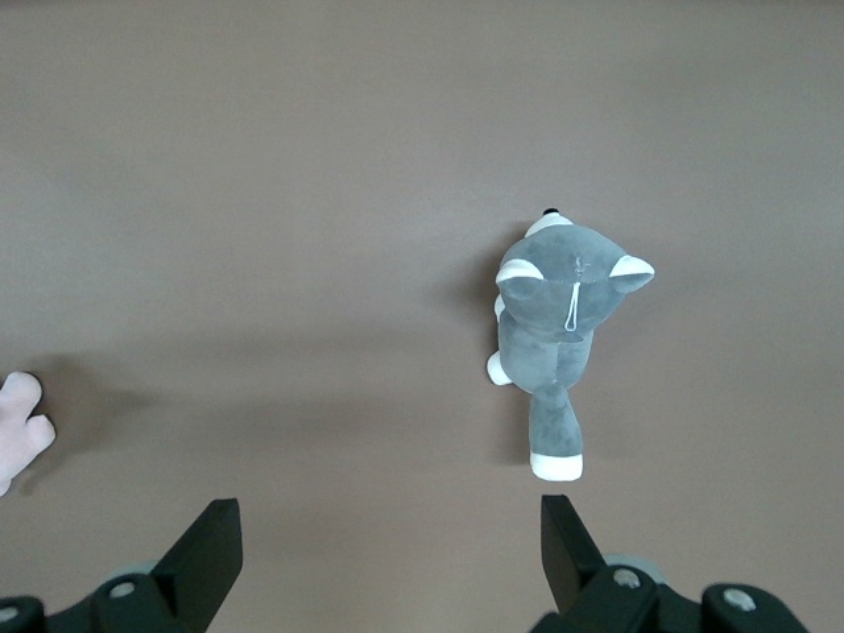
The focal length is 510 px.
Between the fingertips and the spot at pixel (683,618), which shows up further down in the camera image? The spot at pixel (683,618)
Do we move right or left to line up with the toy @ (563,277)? Right
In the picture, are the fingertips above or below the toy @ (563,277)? Below
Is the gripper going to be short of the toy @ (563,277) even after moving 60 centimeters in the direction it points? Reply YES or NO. NO
